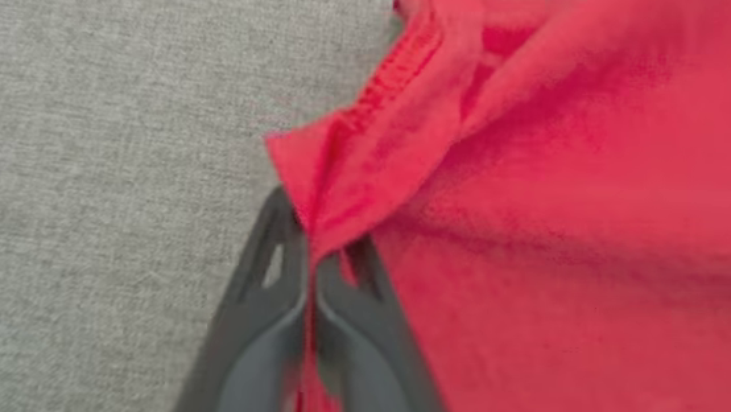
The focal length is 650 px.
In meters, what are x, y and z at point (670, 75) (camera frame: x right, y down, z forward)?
(0.083, -0.036, 0.183)

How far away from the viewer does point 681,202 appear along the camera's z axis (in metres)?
0.171

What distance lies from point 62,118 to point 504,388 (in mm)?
130

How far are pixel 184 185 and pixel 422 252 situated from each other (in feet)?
0.203

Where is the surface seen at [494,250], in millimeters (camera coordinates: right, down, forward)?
(32, 11, 165)

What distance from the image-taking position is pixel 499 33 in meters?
0.179

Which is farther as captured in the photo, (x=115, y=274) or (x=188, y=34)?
(x=188, y=34)

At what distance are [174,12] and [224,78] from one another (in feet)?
0.094

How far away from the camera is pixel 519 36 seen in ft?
0.583

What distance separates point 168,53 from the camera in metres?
0.175

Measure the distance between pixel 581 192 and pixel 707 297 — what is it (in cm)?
4.0

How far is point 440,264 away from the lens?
16.2 centimetres

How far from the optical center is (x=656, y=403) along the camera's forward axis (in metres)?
0.159

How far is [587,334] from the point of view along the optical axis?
16.3cm

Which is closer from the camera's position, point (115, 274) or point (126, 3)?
point (115, 274)

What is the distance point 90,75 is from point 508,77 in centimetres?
11.1

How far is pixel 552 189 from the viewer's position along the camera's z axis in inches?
6.61

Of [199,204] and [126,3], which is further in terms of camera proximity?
[126,3]

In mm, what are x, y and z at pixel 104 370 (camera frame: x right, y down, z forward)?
(-58, 37, 139)

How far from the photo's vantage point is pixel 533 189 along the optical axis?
0.167 m

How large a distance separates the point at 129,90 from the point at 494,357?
11.6cm
